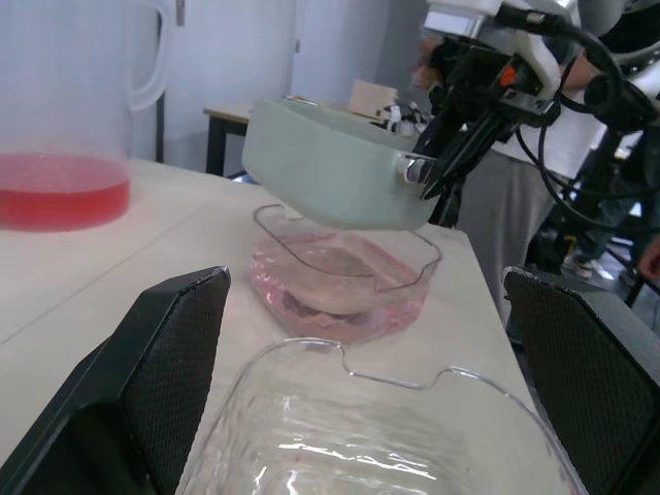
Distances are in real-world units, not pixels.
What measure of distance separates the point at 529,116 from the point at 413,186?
0.283 ft

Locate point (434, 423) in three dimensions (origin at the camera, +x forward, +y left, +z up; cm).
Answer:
(28.8, -7.4, -12.4)

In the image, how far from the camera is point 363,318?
346mm

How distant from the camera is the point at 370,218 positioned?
11.76 inches

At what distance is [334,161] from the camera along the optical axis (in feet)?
0.91

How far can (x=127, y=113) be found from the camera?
482 mm

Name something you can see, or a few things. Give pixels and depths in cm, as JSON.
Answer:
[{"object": "colander", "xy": [331, 166], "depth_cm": 27.9}, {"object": "pink basin", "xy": [339, 309], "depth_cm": 32.5}]

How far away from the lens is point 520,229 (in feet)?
3.37

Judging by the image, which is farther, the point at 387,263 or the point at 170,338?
the point at 387,263

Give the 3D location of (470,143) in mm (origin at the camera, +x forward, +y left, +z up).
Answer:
(272, -94, 70)

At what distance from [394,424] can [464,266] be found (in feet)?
1.08

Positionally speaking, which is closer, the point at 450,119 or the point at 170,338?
the point at 170,338

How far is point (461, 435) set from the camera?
28.2 cm

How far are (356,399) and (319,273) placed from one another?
9.5 centimetres

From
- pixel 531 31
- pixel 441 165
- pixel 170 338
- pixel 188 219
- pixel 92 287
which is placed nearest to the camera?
pixel 170 338

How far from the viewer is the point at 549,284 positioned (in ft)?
0.27

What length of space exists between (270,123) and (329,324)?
0.17 m

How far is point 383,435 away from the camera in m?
0.27
